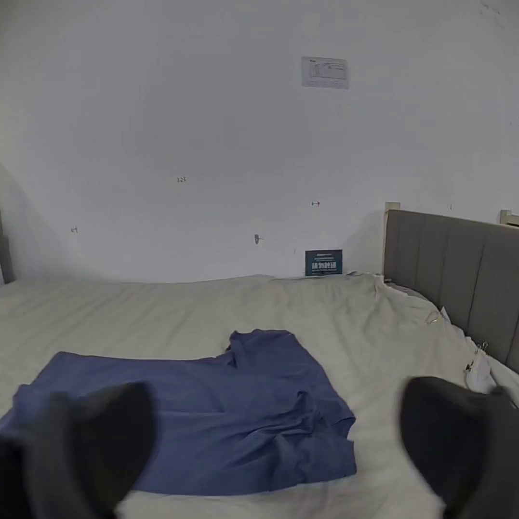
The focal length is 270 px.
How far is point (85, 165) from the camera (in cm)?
110.9
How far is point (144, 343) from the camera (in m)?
0.632
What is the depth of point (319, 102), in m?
1.125
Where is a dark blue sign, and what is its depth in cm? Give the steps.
Location: (318, 260)
Edge pixels: (305, 263), (342, 262)
Size in the image = sqrt((342 - 305)**2 + (263 - 262)**2) = 37 px
Physical size ~ 17.6 cm
Distance from the camera = focal length * physical size / size in the image = 270 * 17.6 / 37 = 128.4 cm
